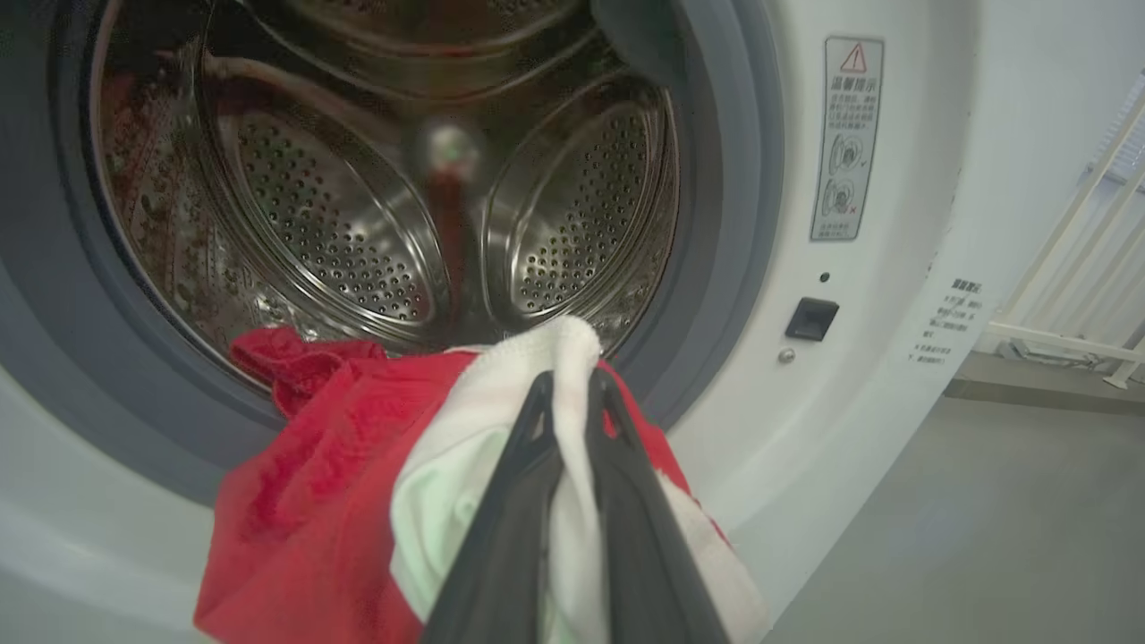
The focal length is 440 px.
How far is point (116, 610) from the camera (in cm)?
20.4
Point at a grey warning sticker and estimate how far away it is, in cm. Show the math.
Location: (852, 81)
Edges: (840, 240), (855, 38)
Apparent size = sqrt((855 - 840)**2 + (240 - 38)**2) = 203 px
Real size ~ 7.3 cm
Distance = focal length * real size / apparent size = 440 * 7.3 / 203 = 15.8 cm
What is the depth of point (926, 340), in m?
0.201
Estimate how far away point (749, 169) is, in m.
0.161
